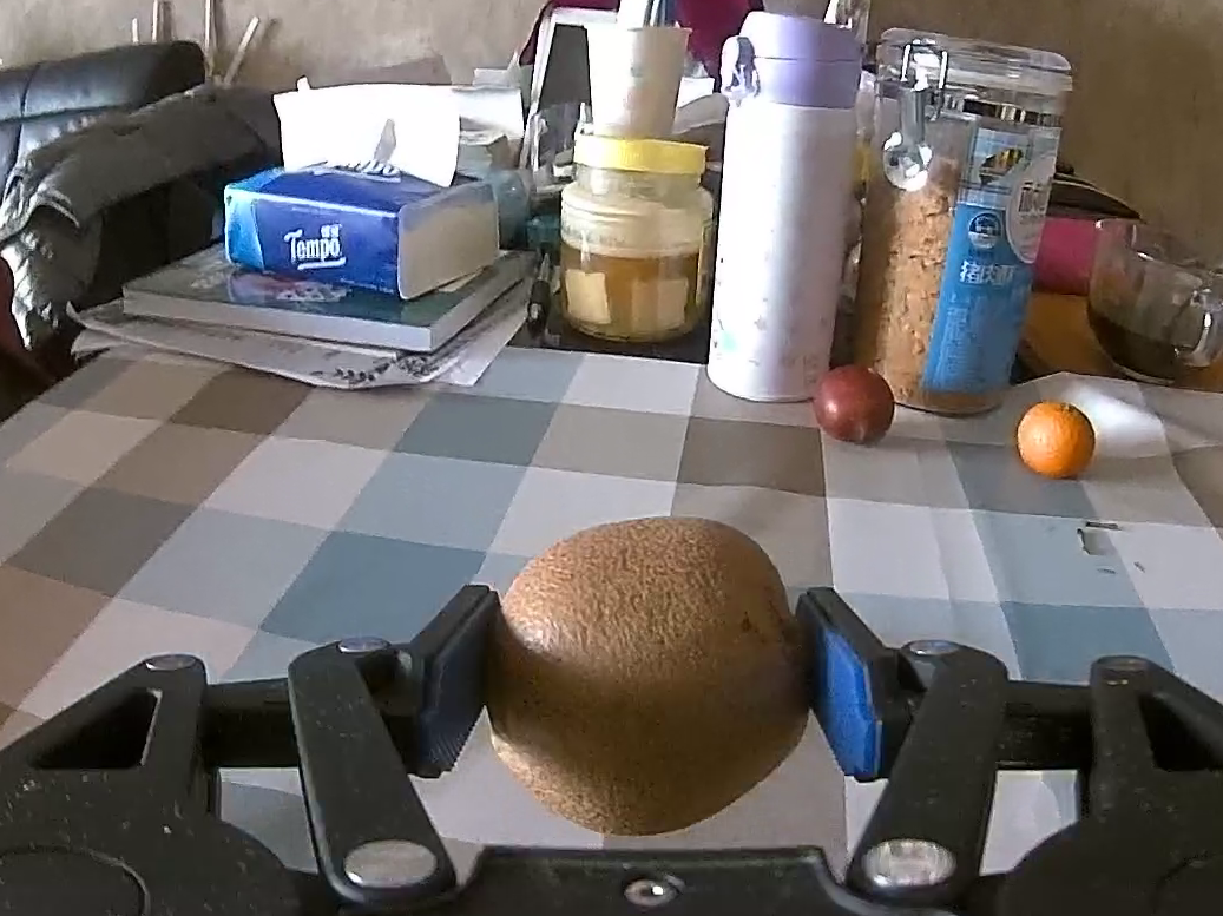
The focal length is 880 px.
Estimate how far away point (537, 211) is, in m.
0.679
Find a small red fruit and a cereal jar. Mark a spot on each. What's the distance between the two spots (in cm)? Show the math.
Small red fruit: pixel (853, 404), depth ≈ 39.5 cm
Cereal jar: pixel (967, 219), depth ≈ 39.2 cm
Offset in the image plane ≈ 10.4 cm
Depth offset = 39.5 − 39.2 = 0.3 cm
Distance = √(offset in the image plane² + depth offset²) = √(10.4² + 0.3²) = 10.4 cm
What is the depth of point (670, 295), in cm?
49.0
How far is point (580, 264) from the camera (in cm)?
49.0
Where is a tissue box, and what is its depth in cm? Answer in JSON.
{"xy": [357, 230], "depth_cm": 48.5}
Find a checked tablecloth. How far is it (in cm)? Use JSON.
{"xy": [91, 502], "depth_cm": 32.1}
